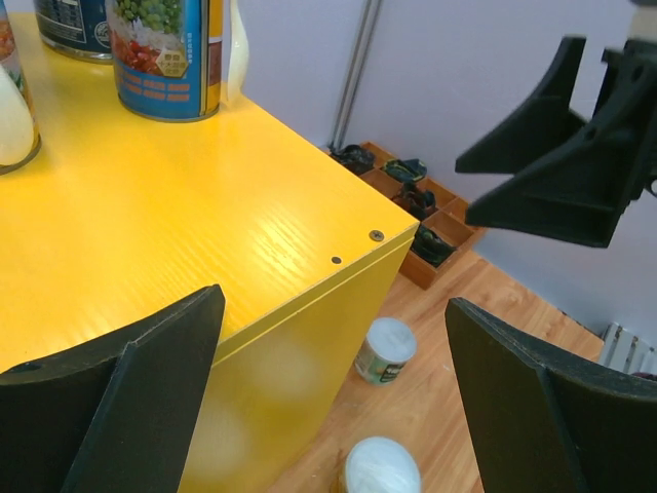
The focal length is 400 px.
(1) Give the depth of the spot at (437, 442) relative to the camera. A rough figure will do. Reply in plain English.
Solution: That's 51 centimeters.
(2) Work out how far the spot at (437, 442) is from the spot at (181, 283). A rough figure will do. Reply in plain English.
Solution: My estimate is 46 centimeters.
(3) What's the range from the camera to the spot at (35, 341)? A rough figure will do. Reply in plain English.
Solution: Maybe 13 centimeters.
(4) Can you estimate how far the spot at (438, 287) is from the spot at (446, 76)? A rough figure will do. Reply in plain English.
Solution: The distance is about 42 centimeters.
(5) What's the spatial distance between the spot at (550, 229) and the spot at (209, 357)? A rough figure will do. Reply in plain English.
Solution: My estimate is 21 centimeters.
(6) which of the spot at (181, 283) and the spot at (446, 76) does the camera see from farther away
Reply in plain English.
Solution: Probably the spot at (446, 76).
